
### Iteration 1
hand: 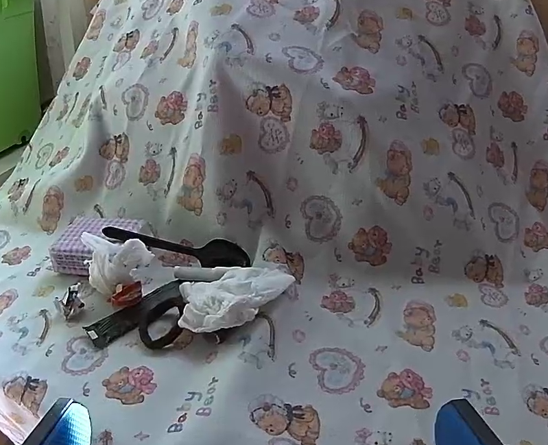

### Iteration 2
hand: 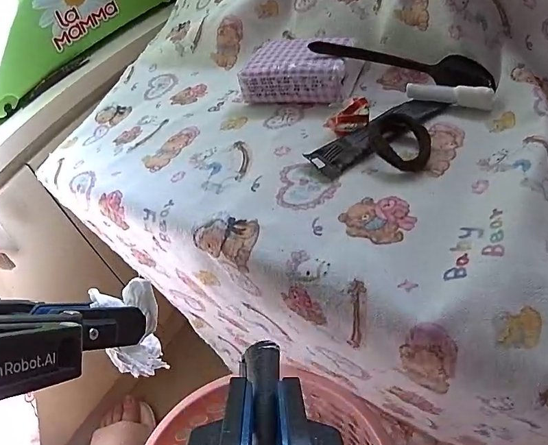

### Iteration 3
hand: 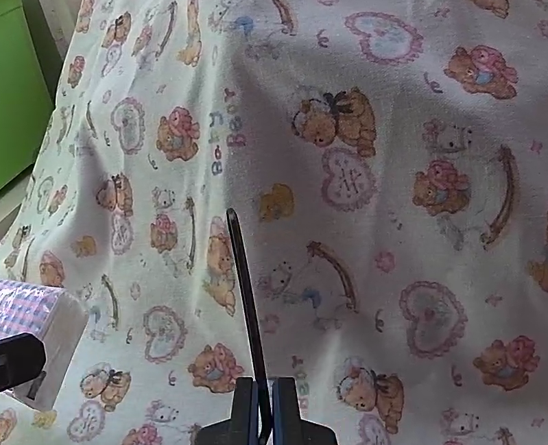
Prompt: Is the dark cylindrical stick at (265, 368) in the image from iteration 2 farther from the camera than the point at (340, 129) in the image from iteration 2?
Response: no

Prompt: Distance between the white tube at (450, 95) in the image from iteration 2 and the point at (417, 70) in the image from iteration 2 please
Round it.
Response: 3 cm

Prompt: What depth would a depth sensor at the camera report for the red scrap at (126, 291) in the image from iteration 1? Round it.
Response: 27 cm

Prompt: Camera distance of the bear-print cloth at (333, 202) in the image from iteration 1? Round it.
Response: 32 cm

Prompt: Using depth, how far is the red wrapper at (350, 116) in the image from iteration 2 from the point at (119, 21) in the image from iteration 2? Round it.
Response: 42 cm

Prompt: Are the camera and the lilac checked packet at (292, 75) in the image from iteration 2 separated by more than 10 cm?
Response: yes

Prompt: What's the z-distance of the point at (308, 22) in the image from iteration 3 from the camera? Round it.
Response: 17 cm

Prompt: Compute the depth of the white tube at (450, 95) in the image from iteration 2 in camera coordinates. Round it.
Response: 23 cm

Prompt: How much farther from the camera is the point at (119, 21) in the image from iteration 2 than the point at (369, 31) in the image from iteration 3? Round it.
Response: 32 cm

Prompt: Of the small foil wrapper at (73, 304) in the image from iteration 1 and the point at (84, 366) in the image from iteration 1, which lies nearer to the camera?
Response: the point at (84, 366) in the image from iteration 1

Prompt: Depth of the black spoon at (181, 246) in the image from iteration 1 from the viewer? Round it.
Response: 31 cm

